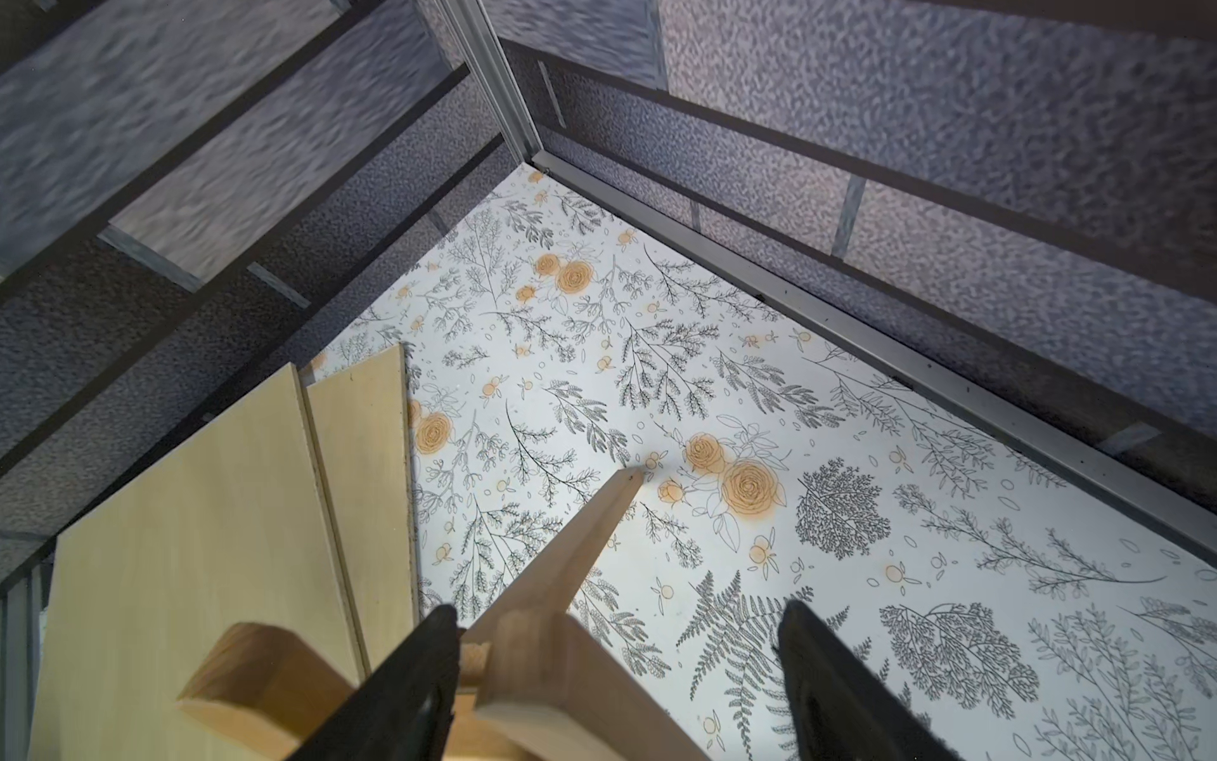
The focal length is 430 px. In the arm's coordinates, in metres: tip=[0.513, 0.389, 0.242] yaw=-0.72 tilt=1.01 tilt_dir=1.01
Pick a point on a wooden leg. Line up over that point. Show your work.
Wooden leg: at (560, 695)
Spot straight below the gripper: (617, 626)
Gap right in the picture: about -0.005 m
Gap up in the picture: about -0.011 m
Picture right, in the arm's axes = (cos(yaw), sin(yaw)) = (cos(-0.72), sin(-0.72)) = (0.752, -0.659)
Picture up, in the arm's axes = (-sin(yaw), cos(yaw)) = (0.659, 0.752)
Move = gap right * picture right + gap up * picture up = -0.005 * (0.752, -0.659) + (-0.011) * (0.659, 0.752) = (-0.011, -0.005) m
Target = tip + move = (0.513, 0.389) + (-0.011, -0.005) = (0.502, 0.384) m
Distance to move = sqrt((-0.011)^2 + (-0.005)^2) = 0.012 m
Already lined up (within 0.02 m)? 0.012 < 0.02, so yes
